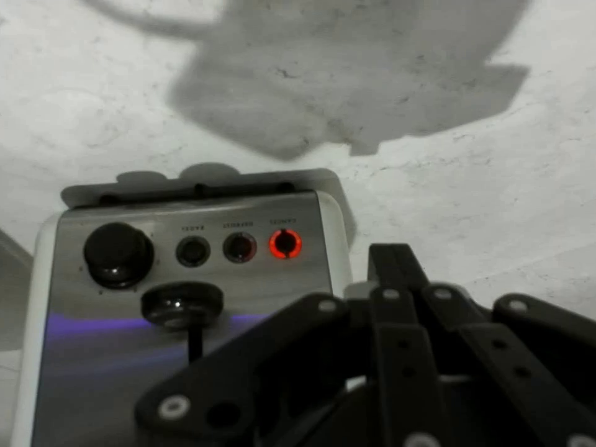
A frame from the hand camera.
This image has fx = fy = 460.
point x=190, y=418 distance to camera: 0.083 metres
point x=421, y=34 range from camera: 0.180 metres
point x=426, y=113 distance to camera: 0.226 metres
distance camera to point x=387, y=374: 0.087 metres
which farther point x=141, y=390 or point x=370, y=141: point x=370, y=141
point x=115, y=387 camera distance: 0.196 metres
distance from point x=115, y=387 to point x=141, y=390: 0.011 metres
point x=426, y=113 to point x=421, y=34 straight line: 0.053 metres
